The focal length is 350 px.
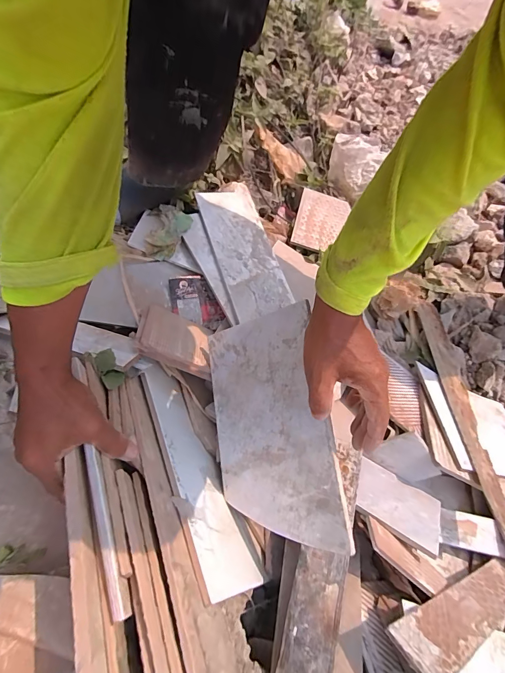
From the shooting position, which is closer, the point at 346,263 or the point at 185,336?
the point at 346,263

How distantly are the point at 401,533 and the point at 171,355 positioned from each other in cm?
36.4

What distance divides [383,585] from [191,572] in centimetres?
26.9

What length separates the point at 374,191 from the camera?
0.996ft

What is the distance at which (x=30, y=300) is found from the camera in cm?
28.5

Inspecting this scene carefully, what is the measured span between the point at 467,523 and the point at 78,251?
59.0 centimetres

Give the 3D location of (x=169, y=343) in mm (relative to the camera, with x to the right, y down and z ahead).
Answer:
(-115, 9, 491)

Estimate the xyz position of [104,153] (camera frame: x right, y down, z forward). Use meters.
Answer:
(-0.108, -0.134, 0.259)

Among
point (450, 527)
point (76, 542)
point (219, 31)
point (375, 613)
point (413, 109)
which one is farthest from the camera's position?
point (413, 109)

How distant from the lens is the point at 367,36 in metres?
1.49

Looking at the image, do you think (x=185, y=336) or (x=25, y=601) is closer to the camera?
(x=25, y=601)

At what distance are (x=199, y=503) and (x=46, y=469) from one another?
0.17 metres

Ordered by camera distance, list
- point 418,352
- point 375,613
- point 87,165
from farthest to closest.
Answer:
point 418,352 > point 375,613 > point 87,165

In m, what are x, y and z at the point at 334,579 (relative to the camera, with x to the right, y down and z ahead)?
(0.090, 0.264, 0.385)

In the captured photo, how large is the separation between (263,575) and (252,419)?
19.2cm

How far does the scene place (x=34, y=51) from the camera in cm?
18.8

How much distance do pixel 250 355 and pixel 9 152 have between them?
30.9 cm

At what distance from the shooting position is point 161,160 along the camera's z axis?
49.9cm

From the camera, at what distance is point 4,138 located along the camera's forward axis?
221mm

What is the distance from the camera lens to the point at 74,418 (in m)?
0.32

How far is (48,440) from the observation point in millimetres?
312

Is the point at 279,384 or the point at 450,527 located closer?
the point at 279,384

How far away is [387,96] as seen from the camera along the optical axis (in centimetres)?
111.1
